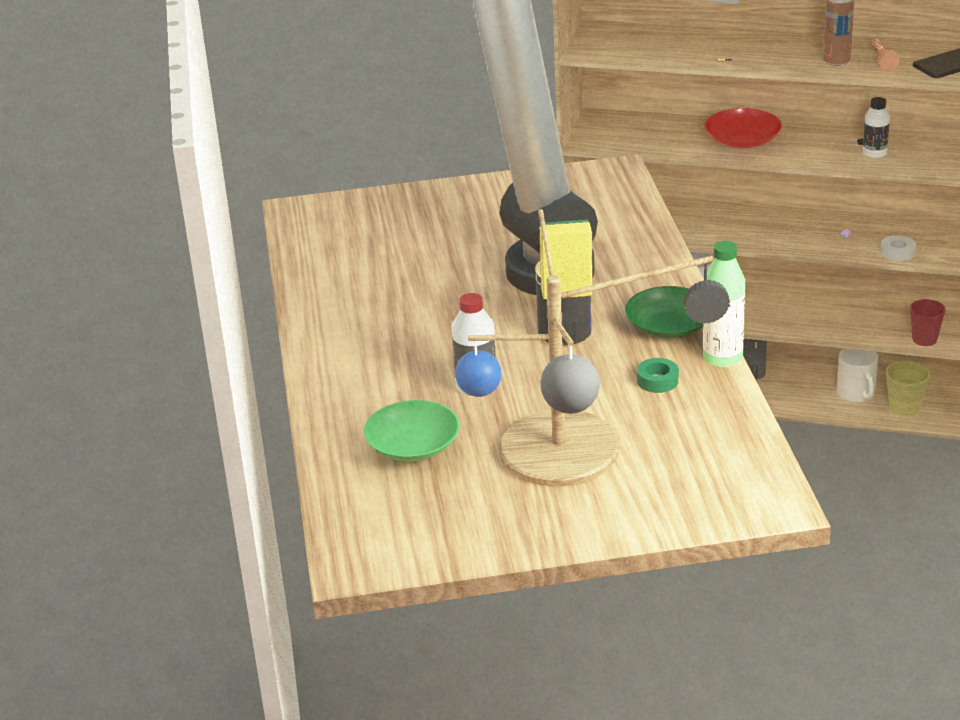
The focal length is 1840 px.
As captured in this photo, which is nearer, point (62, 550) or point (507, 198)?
point (507, 198)

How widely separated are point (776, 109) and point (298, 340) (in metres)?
1.542

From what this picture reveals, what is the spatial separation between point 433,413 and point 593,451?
221 millimetres

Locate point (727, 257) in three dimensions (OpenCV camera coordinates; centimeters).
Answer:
(31.9, -13.2, 236.7)

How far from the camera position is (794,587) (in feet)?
11.358

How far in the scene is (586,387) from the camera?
2.019 meters

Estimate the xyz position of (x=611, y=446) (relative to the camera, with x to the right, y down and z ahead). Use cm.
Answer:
(16.4, 10.8, 228.8)

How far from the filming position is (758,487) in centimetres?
222.6

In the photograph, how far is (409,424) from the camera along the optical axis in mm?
2362

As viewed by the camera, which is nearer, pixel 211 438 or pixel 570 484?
pixel 570 484

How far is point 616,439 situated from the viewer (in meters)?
2.300

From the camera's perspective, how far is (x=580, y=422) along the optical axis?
91.88 inches

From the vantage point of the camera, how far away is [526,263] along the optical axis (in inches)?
103.49

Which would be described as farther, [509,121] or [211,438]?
[211,438]

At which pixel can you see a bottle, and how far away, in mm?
[729, 327], 2413 mm

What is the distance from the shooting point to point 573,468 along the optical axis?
7.396 ft

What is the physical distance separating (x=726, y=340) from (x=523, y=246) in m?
0.364

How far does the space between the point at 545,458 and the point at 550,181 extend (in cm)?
45.4
